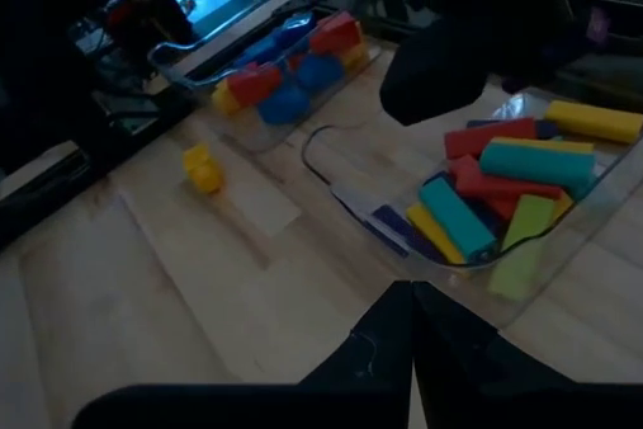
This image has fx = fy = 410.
**Question:** If a robot misplaced the long red block at pixel (335,36) onto the blue block at pixel (473,239)'s location, which direction in the image fixes it, right or left?
**Answer:** left

**Question:** If the arm drove the camera straight at either of the long red block at pixel (335,36) or the blue block at pixel (473,239) at the same speed, which would leave more time to stop before impact?
**Answer:** the long red block

**Question:** Slicing the image top to bottom at a point between the long red block at pixel (335,36) and the blue block at pixel (473,239), would the long red block at pixel (335,36) be in the right or left half?
**Answer:** left

